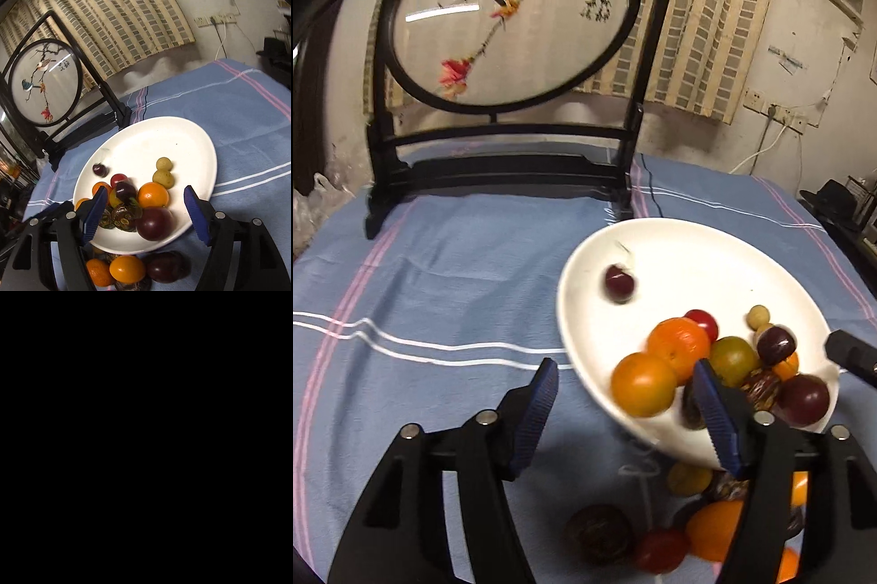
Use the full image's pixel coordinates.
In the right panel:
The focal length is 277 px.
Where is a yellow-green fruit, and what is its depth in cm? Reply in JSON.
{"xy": [734, 360], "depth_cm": 16.8}
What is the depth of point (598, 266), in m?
0.237
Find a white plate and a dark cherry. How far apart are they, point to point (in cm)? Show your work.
White plate: at (673, 251), depth ≈ 28.8 cm
Dark cherry: at (619, 283), depth ≈ 22.0 cm
Gap across the image ≈ 6.7 cm
Depth gap = 28.8 − 22.0 = 6.8 cm
Total distance = √(gap across the image² + depth gap²) = √(6.7² + 6.8²) = 9.5 cm
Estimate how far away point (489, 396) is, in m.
0.157
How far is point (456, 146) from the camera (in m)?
0.427
